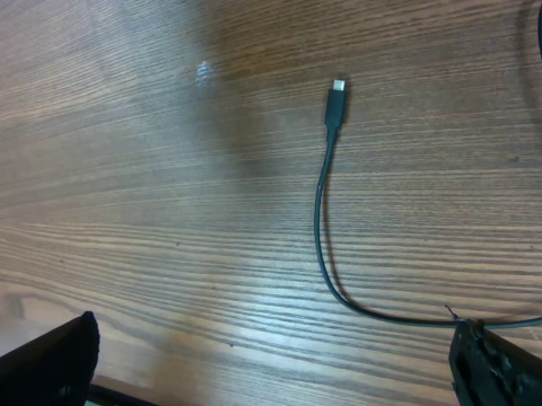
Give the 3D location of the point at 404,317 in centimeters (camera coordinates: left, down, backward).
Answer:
(-9.7, 8.3, -26.4)

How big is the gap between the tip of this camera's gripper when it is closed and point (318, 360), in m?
0.240

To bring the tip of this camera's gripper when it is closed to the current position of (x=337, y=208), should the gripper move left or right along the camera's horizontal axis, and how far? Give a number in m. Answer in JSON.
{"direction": "right", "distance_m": 0.047}

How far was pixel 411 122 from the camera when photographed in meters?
0.226

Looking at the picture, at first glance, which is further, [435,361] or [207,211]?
[207,211]

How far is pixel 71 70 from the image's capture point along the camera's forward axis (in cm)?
35.0

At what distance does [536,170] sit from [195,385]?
1.218 ft

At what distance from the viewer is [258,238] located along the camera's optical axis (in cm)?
30.4

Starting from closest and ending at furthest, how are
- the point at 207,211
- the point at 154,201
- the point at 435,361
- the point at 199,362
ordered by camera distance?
1. the point at 435,361
2. the point at 207,211
3. the point at 154,201
4. the point at 199,362

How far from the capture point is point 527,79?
0.193 m

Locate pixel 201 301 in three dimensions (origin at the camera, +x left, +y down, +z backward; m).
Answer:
(0.067, 0.096, -0.355)

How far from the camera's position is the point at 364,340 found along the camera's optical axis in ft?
0.934

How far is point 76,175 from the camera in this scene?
15.32 inches

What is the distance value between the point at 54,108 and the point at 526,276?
434mm

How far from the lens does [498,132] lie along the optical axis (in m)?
0.206

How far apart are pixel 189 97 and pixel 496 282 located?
25.8 cm

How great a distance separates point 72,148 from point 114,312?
7.58 inches

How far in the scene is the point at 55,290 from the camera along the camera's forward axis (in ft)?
1.554

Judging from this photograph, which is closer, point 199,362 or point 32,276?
point 199,362

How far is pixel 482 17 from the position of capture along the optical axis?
195mm

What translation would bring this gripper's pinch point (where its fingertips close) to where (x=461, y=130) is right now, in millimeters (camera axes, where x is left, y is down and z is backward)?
(-112, -78, -119)

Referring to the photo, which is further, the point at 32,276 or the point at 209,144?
the point at 32,276

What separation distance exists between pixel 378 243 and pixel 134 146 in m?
0.232

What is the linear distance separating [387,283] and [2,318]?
1.978 feet

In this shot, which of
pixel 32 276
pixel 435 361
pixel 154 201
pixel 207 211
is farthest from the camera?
pixel 32 276

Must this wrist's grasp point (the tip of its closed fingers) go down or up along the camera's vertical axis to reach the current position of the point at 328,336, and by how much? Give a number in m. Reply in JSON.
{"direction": "down", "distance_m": 0.075}

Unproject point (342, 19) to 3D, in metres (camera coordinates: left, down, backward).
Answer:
(-0.045, -0.115, -0.227)
